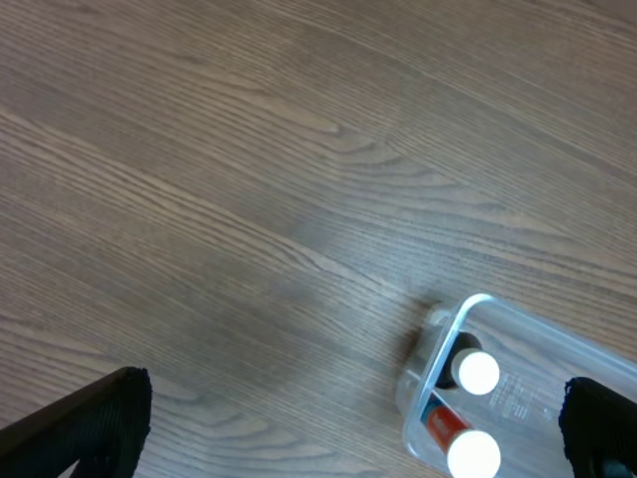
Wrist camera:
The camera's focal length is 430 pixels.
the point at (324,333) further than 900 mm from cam no
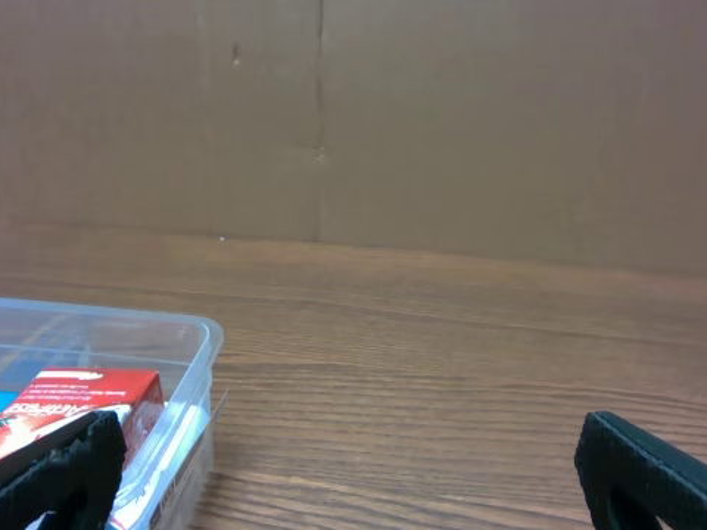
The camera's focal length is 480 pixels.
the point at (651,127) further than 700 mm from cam no
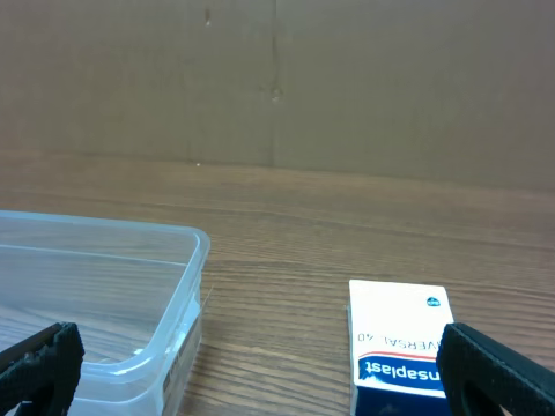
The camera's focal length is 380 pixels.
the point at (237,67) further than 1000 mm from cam no
